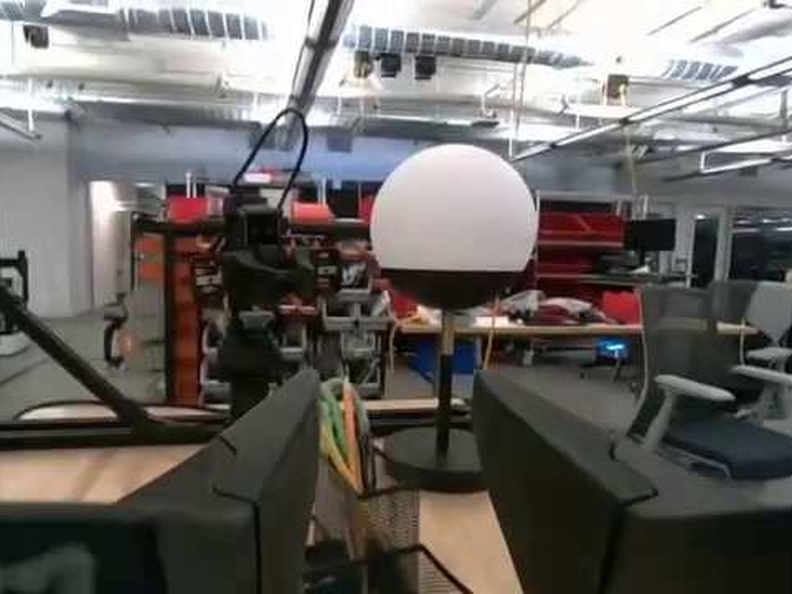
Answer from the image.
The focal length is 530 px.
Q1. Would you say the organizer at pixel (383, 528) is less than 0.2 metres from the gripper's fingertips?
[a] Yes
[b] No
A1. [b]

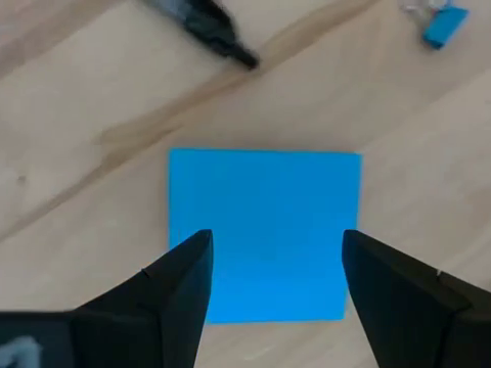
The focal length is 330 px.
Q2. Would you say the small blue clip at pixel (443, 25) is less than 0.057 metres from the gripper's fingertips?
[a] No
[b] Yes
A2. [a]

